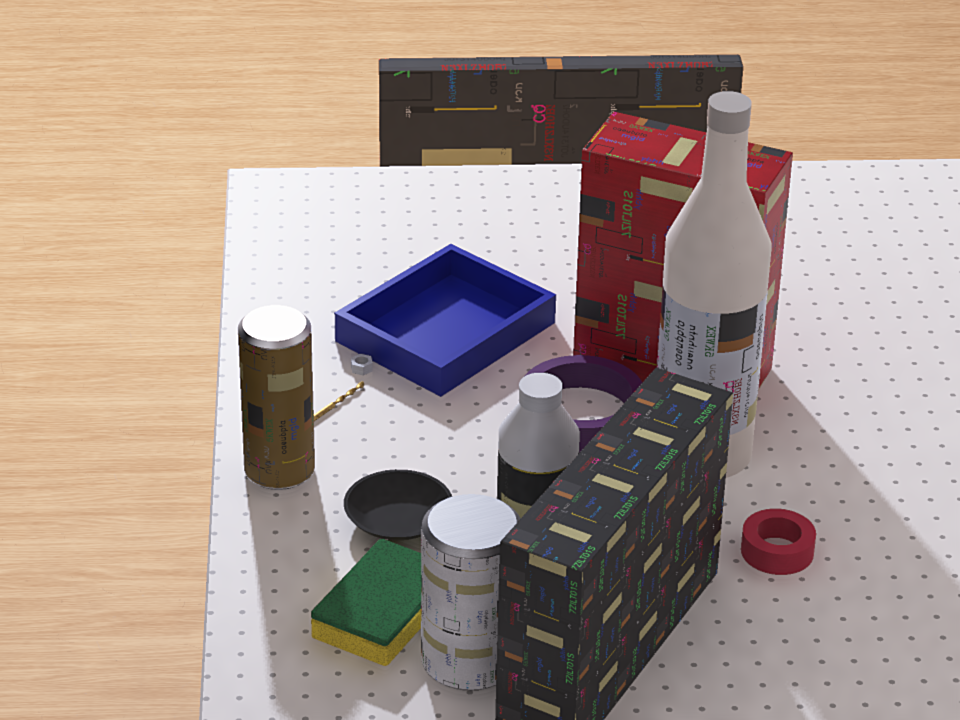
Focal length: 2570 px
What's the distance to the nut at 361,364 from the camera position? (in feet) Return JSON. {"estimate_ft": 6.6}
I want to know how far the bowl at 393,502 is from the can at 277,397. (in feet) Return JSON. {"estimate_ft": 0.4}
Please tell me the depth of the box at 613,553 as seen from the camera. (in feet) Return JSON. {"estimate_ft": 5.3}
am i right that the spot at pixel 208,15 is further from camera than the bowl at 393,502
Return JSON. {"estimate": true}
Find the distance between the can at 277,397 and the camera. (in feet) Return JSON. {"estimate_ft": 6.1}
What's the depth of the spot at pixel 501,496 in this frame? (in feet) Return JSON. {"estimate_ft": 6.0}
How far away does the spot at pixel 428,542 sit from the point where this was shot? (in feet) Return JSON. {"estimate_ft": 5.5}
